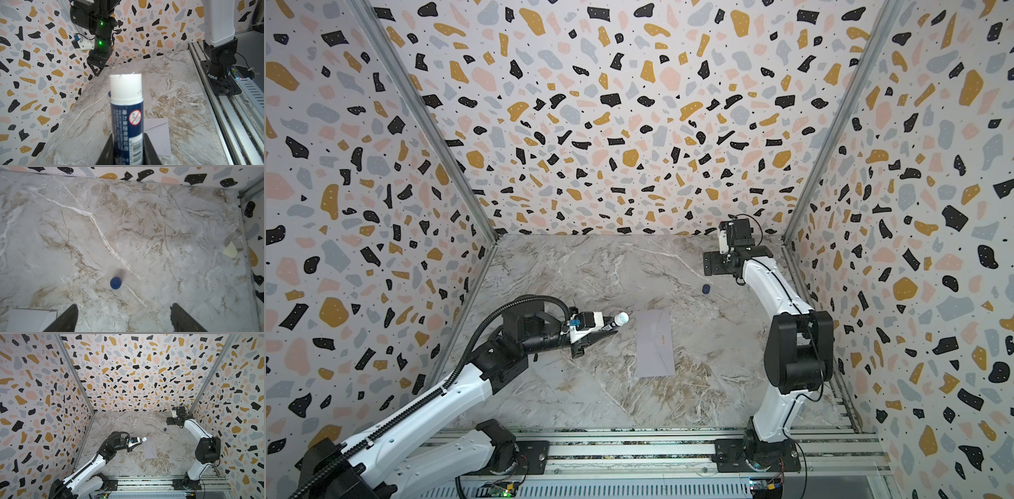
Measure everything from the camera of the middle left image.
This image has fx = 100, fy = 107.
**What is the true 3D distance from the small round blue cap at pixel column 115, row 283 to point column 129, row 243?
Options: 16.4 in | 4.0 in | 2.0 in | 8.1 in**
4.0 in

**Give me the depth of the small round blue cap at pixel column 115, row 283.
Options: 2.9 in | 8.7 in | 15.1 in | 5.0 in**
8.7 in

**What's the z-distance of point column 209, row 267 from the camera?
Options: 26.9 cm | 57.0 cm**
26.9 cm

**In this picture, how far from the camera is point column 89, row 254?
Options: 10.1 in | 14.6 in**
10.1 in

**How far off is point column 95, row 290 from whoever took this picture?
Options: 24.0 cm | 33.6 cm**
24.0 cm

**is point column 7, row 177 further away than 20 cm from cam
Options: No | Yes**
Yes

